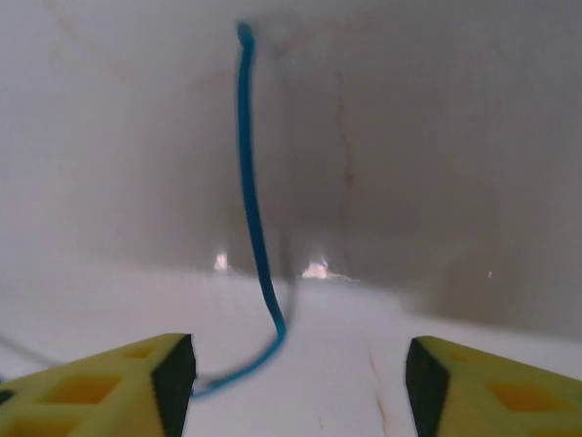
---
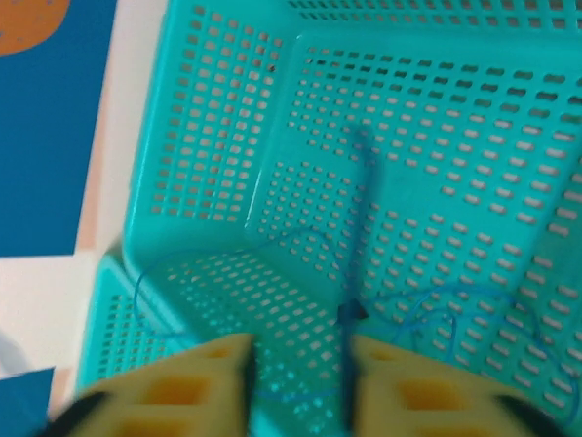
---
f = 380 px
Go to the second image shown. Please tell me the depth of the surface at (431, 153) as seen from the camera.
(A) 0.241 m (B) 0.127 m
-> A
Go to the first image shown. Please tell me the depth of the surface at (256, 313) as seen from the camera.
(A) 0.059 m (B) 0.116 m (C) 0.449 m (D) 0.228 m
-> B
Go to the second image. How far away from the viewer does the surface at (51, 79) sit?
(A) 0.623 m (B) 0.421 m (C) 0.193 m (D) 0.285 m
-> D
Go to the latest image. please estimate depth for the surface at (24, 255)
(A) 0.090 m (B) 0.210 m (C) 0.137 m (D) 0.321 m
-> D
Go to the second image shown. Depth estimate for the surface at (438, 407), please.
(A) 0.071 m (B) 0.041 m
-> A
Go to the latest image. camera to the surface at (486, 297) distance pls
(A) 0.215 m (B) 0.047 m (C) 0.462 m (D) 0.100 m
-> A
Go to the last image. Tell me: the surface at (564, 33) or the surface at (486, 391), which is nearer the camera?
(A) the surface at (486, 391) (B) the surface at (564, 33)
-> A
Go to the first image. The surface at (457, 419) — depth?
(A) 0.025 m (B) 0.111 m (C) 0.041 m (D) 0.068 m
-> D
